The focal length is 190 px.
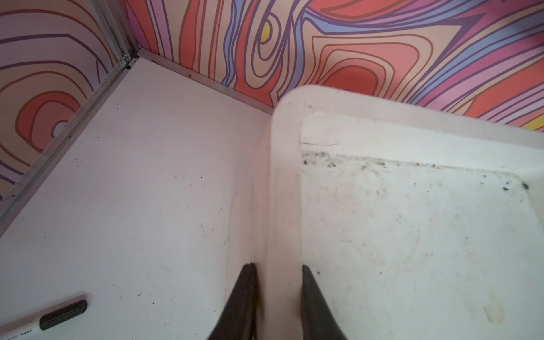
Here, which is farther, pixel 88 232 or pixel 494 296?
pixel 88 232

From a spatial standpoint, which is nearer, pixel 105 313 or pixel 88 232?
pixel 105 313

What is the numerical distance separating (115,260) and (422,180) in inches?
14.67

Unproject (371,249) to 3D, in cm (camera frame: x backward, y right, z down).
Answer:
(-11.3, 5.9, 4.4)

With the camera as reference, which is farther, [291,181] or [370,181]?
[370,181]

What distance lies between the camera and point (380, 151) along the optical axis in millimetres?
124

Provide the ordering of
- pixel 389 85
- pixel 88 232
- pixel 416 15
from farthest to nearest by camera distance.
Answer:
pixel 389 85, pixel 88 232, pixel 416 15

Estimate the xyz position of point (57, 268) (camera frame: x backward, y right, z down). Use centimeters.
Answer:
(-25.6, -28.0, 12.1)

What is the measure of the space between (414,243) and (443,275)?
2.5 cm

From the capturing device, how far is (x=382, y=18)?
10.29 inches

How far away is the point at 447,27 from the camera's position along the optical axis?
0.252 meters

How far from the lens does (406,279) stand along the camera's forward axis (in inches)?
4.44

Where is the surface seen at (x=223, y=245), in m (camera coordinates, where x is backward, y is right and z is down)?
(-0.316, -0.079, 0.115)

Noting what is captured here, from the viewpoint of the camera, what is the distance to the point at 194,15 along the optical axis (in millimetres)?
324

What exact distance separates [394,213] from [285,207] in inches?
3.44

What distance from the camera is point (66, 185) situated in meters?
0.286

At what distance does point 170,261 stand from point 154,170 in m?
0.140

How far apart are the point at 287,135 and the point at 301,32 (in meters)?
0.294

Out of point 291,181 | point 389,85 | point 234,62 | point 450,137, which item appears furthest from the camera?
point 234,62

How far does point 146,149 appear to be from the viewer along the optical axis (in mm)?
332

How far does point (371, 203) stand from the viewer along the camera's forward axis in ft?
0.398

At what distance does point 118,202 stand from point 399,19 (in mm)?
474

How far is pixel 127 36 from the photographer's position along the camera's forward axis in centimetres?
38.0
